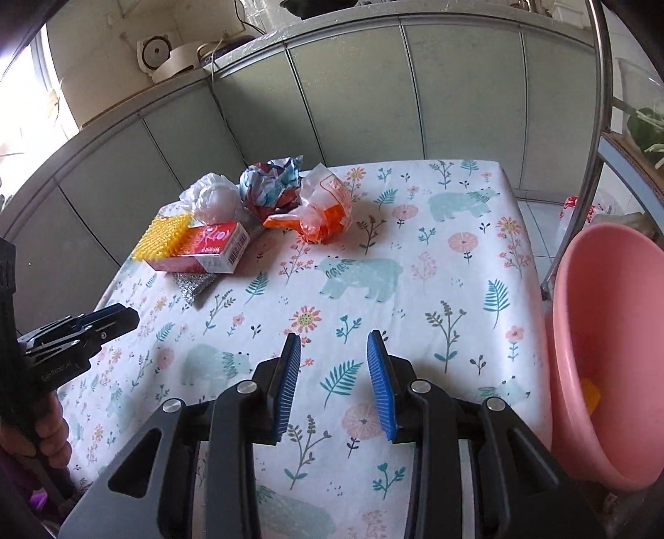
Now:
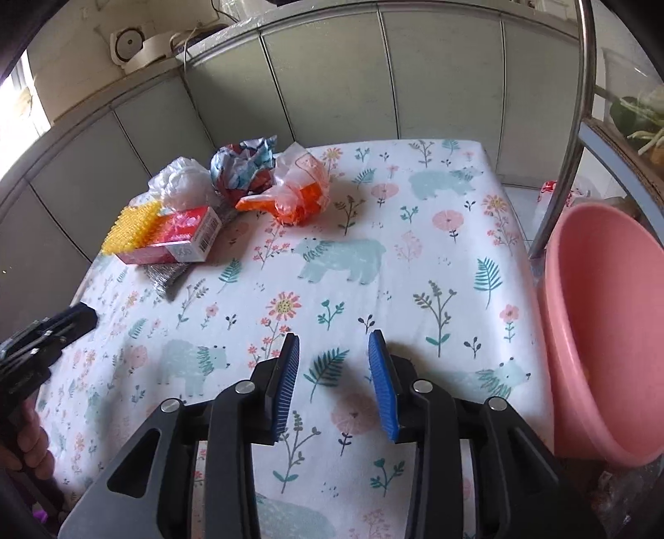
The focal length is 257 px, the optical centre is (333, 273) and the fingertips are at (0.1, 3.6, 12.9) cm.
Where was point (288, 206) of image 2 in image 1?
[312, 226]
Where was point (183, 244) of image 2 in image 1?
[213, 256]
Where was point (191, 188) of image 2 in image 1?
[220, 203]
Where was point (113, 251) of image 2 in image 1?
[144, 258]
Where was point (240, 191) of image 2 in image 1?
[267, 208]
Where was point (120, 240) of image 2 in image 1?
[152, 248]
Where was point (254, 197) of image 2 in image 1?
[281, 216]
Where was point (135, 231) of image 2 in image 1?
[166, 241]
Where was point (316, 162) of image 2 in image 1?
[340, 183]
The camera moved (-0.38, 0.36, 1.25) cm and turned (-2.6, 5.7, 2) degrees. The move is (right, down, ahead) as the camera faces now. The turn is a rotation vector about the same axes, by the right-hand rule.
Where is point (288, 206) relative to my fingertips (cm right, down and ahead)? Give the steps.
Match in image 1: (312, 226)
Lens distortion: small
Without the rotation = (312, 226) rotated by (2.6, -5.7, -2) degrees = (284, 214)
Disparity in y = 214 − 206 = 8 px, too small to triangulate
Estimated depth ≈ 17.0 cm
Right of the camera ≈ -3.1 cm
Down from the camera ≈ -4.6 cm
From the fingertips = (right, down, depth) − fingertips = (-3.1, -4.6, 17.0) − (0.1, 3.6, 12.9) = (-3.2, -8.2, 4.1) cm
Would the fingertips close on that exact spot? no
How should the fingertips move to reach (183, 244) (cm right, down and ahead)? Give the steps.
Match in image 1: (213, 256)
Lens distortion: too large to triangulate
Estimated depth ≈ 17.6 cm
Right of the camera ≈ -11.8 cm
Down from the camera ≈ -2.3 cm
From the fingertips = (right, down, depth) − fingertips = (-11.8, -2.3, 17.6) − (0.1, 3.6, 12.9) = (-11.9, -5.9, 4.7) cm
Would the fingertips close on that exact spot? no
